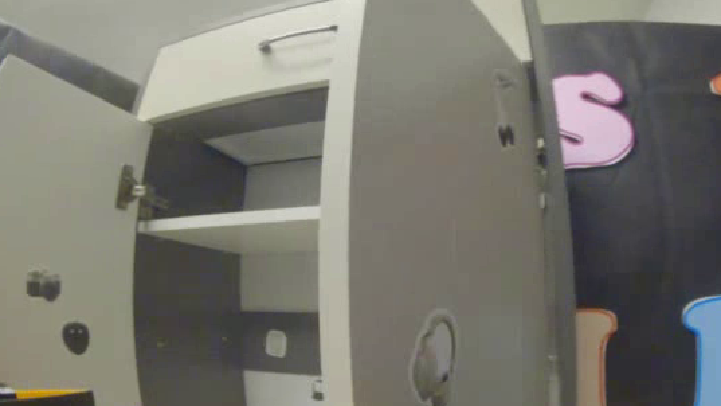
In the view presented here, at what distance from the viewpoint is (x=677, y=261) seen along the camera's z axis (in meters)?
0.563

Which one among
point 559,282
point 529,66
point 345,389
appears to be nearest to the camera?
point 345,389

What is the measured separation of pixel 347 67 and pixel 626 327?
66.0 cm

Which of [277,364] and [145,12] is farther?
[145,12]

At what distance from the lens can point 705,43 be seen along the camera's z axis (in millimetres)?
682

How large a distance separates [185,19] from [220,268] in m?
1.180

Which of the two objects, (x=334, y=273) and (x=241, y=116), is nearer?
(x=334, y=273)

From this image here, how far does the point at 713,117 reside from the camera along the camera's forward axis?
1.984 feet

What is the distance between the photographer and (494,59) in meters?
0.318

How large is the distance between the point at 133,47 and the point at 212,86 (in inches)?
39.35

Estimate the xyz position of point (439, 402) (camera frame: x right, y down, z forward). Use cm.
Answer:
(3.1, 9.7, 16.5)

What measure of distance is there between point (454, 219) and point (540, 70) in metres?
0.278

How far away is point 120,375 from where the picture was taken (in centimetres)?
44.2

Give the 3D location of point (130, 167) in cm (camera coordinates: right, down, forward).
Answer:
(-31.3, -6.2, 52.4)

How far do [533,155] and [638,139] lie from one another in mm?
464

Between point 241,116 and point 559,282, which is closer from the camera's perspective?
point 559,282

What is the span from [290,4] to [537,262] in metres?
0.502

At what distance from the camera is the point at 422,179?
19.0 cm

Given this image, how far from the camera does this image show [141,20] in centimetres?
122.2

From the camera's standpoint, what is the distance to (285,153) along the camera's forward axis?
755mm

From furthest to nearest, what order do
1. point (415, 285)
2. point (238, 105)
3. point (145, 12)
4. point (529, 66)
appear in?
point (145, 12) → point (238, 105) → point (529, 66) → point (415, 285)

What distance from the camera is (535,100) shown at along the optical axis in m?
0.388

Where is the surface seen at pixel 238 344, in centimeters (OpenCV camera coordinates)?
(-23.4, 28.0, 72.8)
